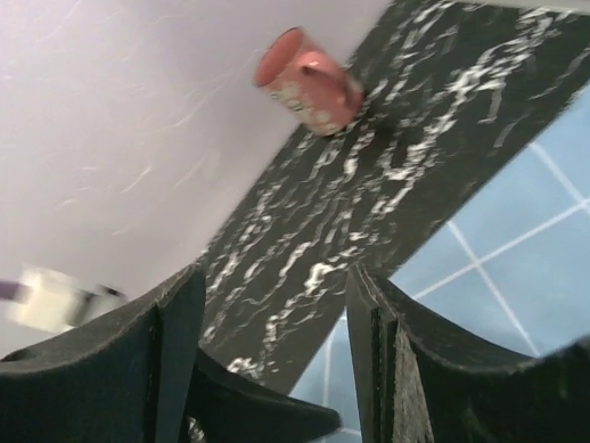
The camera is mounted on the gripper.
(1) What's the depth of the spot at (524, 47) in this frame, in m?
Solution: 0.42 metres.
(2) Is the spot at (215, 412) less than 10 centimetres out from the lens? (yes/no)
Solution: No.
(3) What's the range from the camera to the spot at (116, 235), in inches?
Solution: 27 inches.
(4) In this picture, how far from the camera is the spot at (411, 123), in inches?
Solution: 19 inches.
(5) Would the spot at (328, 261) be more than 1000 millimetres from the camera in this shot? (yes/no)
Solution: No.
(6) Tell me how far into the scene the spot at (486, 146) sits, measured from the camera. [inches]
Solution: 16 inches.
